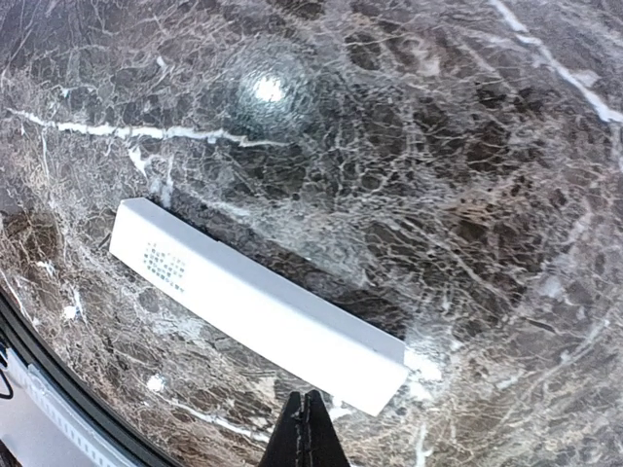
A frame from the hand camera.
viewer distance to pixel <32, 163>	20.1 centimeters.
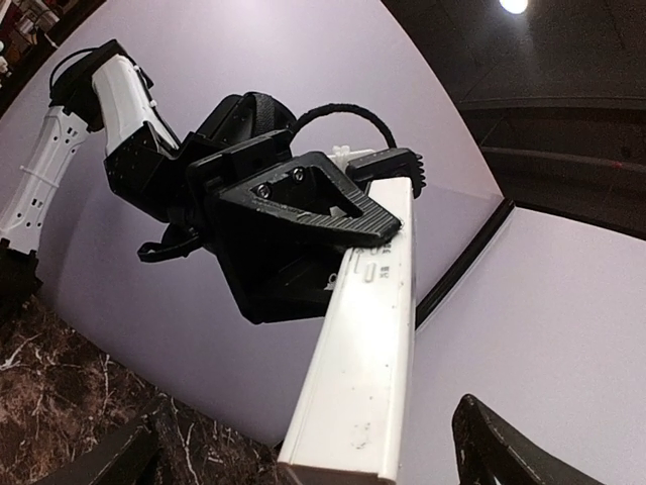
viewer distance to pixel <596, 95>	182.0 centimeters.
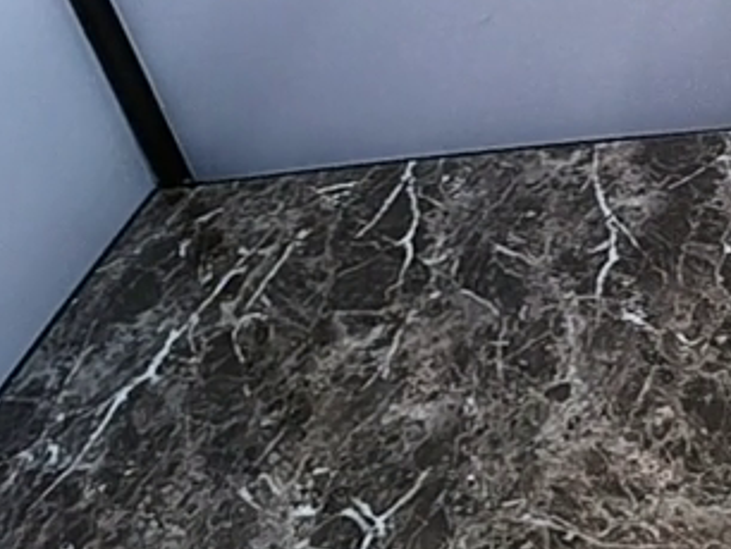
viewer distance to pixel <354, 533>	45.4 centimeters.
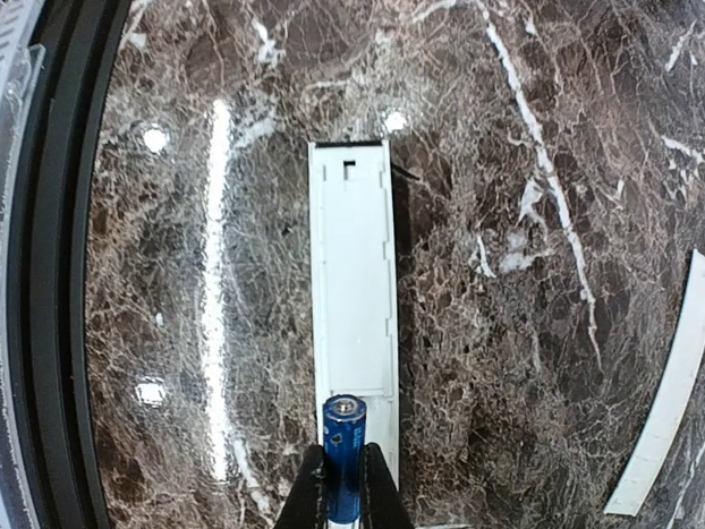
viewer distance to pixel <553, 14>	16.5 centimeters.
